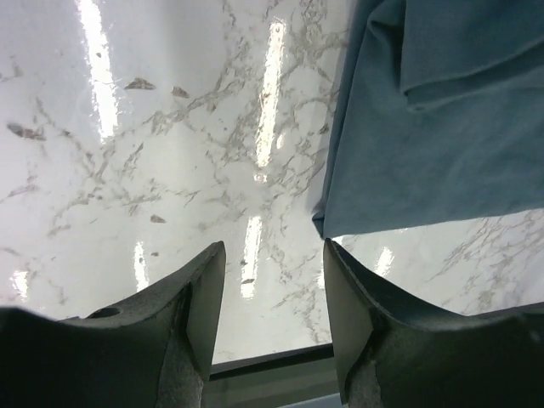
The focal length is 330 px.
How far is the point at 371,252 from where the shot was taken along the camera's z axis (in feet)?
1.034

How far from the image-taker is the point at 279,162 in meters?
0.224

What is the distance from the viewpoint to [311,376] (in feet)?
1.479

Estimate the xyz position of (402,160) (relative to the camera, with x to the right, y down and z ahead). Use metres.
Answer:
(0.085, -0.031, 0.225)

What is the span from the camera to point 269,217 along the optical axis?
0.253 metres

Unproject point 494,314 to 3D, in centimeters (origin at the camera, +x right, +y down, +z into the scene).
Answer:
(32.7, 16.3, 49.4)

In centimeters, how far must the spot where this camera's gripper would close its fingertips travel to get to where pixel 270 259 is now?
13.8

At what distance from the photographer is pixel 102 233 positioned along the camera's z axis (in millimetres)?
223

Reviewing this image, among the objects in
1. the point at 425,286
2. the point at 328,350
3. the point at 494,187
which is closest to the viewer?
the point at 494,187

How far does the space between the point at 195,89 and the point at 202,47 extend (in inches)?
0.88

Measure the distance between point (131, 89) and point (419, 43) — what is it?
144 mm

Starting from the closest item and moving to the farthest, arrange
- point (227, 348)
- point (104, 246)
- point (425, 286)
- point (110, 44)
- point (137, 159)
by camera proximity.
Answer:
point (110, 44), point (137, 159), point (104, 246), point (227, 348), point (425, 286)

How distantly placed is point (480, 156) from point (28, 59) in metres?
0.292

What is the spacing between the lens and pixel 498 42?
0.490ft

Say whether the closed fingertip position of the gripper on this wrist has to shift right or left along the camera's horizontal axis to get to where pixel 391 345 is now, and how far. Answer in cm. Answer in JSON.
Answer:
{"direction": "right", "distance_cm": 2.3}

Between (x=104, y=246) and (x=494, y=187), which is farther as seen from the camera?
(x=494, y=187)

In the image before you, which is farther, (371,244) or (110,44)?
(371,244)

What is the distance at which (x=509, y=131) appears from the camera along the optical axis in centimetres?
24.7

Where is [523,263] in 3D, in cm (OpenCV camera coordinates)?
(31.0, 7.4, 41.5)

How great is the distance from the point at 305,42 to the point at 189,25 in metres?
0.062

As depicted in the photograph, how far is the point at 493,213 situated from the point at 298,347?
25.5 centimetres

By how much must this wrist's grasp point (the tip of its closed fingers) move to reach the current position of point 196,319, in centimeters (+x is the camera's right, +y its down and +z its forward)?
(-2.1, 1.4, -5.5)

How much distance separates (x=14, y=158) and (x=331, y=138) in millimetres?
185

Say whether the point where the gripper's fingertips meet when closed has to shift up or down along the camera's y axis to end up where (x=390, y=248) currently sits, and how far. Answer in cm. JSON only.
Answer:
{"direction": "down", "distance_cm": 2.3}

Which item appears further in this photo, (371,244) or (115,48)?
(371,244)

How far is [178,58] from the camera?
0.553ft

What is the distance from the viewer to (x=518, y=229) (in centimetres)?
36.0
